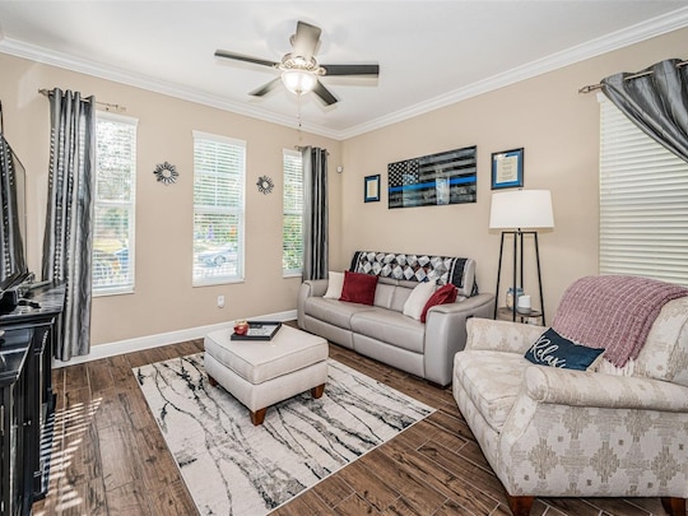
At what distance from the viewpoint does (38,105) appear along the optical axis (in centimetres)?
292

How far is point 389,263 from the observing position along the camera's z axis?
4185 mm

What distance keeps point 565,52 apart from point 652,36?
0.57 meters

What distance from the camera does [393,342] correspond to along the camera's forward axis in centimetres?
312

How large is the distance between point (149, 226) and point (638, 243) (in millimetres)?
4459

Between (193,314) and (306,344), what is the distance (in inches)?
80.9

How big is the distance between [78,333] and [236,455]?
2.16m

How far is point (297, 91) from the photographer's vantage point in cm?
258

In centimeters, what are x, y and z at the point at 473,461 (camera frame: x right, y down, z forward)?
(73, 116, 194)

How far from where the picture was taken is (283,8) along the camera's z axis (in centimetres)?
239

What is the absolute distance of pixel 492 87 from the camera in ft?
11.5

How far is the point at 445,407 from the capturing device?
8.36 feet

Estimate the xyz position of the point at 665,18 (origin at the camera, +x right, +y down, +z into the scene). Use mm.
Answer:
(2319, -1728, 2502)

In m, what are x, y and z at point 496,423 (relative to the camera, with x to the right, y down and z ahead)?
(0.75, 0.81, 1.68)

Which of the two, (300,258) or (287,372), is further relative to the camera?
(300,258)

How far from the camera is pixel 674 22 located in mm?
2492

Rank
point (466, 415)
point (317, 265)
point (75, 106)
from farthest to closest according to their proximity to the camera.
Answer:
point (317, 265) → point (75, 106) → point (466, 415)

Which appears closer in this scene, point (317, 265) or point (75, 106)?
point (75, 106)

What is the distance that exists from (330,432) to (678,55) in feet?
11.9

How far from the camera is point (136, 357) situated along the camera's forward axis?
3.33 m

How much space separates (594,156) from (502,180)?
0.76 metres

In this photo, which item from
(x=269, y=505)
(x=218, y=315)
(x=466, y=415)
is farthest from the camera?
(x=218, y=315)

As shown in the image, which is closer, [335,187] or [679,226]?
[679,226]
